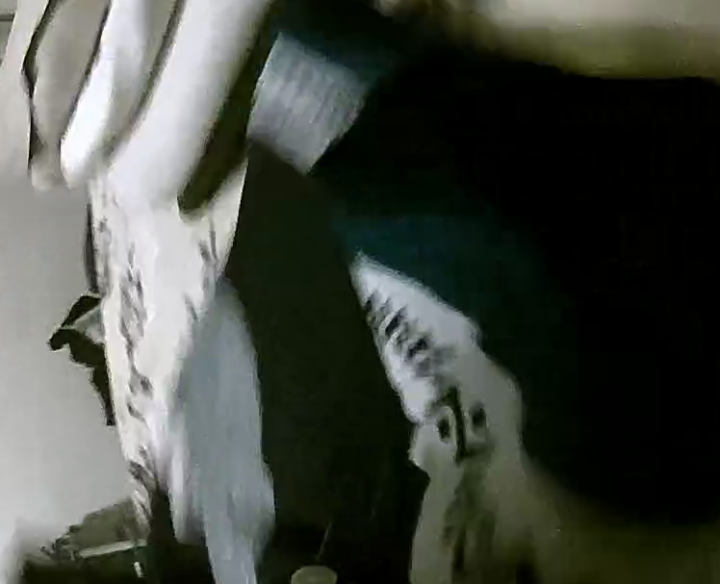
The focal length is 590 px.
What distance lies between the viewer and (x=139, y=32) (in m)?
0.247

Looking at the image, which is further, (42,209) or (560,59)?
(42,209)

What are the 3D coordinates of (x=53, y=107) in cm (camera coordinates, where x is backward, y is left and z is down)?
(-28.5, 17.2, -10.1)

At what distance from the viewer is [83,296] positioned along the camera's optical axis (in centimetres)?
182.0

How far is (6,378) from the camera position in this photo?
1.804m

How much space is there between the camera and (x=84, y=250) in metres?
2.043

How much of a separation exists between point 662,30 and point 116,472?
216.9 centimetres

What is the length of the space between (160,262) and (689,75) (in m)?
0.453

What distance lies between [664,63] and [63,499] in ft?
7.112

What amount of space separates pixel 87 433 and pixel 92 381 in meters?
0.183

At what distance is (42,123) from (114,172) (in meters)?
0.062

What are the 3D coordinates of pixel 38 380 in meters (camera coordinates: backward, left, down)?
(-1.862, 1.149, 0.292)

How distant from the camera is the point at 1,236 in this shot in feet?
6.222

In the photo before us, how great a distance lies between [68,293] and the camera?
6.509 feet

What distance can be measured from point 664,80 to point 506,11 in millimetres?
57

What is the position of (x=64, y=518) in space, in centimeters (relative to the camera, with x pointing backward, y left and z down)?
(-179.0, 106.6, 76.0)

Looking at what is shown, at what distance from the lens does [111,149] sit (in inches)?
12.79

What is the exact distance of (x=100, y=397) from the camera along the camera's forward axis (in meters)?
1.935

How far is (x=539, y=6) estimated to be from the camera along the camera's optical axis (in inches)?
5.33

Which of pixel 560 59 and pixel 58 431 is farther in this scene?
pixel 58 431
